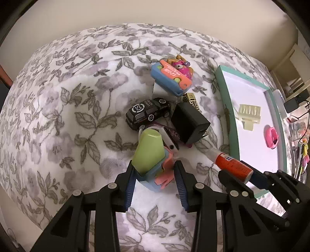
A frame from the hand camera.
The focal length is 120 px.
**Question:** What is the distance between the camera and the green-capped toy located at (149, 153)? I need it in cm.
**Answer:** 9.2 centimetres

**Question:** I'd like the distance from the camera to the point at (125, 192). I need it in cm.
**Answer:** 7.4 centimetres

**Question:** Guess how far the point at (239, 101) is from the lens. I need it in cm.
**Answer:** 22.4 centimetres

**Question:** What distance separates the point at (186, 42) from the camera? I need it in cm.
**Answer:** 27.0 centimetres

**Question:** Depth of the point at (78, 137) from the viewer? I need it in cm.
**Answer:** 17.7 centimetres

